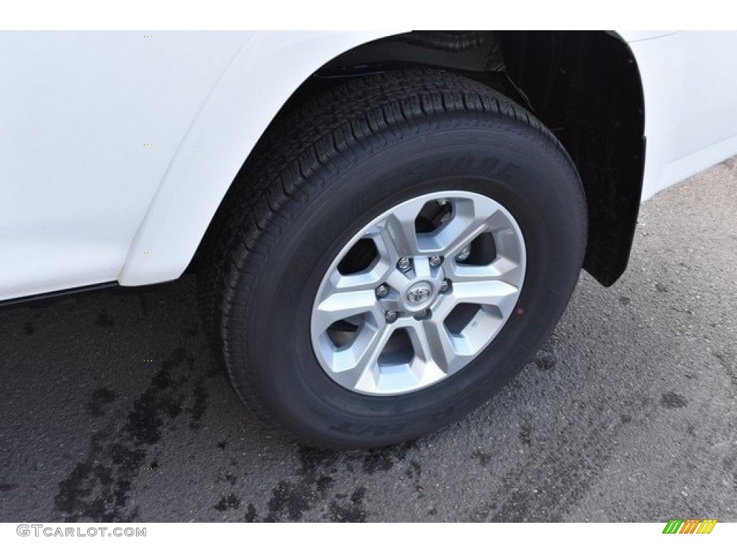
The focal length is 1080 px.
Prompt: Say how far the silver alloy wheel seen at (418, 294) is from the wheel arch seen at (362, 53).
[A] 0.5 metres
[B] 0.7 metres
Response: A

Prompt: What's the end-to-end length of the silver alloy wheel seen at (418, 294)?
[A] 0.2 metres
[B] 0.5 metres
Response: B

